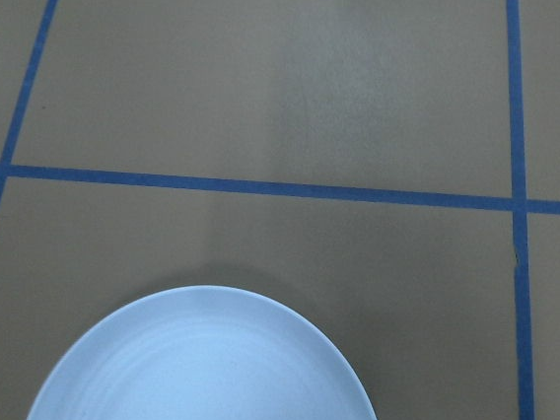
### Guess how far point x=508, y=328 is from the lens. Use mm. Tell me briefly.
Point x=508, y=328 is at a depth of 310 millimetres.

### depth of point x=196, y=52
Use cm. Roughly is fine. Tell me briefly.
The z-distance from the camera to point x=196, y=52 is 38 centimetres.

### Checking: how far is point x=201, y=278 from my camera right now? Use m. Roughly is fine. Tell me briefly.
Point x=201, y=278 is at a depth of 0.34 metres.

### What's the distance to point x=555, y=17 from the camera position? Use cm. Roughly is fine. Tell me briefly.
The z-distance from the camera to point x=555, y=17 is 36 centimetres.

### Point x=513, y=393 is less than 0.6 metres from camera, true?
Yes

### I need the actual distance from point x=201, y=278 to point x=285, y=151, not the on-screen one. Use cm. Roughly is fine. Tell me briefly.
The segment joining point x=201, y=278 and point x=285, y=151 has a length of 12 centimetres.

